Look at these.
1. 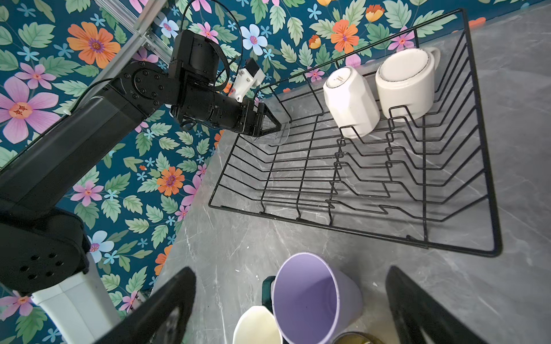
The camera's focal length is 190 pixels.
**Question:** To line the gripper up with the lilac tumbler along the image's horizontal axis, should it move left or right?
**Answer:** right

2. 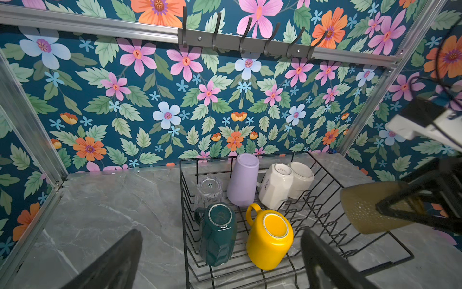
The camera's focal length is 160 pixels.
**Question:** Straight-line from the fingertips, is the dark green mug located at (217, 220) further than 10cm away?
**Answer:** Yes.

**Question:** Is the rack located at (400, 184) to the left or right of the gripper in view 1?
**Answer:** right

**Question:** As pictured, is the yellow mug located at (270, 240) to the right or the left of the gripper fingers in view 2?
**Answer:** right

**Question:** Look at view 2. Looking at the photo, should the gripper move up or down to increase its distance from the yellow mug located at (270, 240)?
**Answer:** up

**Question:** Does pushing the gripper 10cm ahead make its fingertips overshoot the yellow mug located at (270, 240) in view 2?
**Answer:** No.

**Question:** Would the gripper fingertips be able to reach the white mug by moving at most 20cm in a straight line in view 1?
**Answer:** No.

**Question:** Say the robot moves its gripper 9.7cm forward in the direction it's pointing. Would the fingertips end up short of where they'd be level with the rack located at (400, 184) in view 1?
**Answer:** Yes.

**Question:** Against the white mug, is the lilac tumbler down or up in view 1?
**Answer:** down

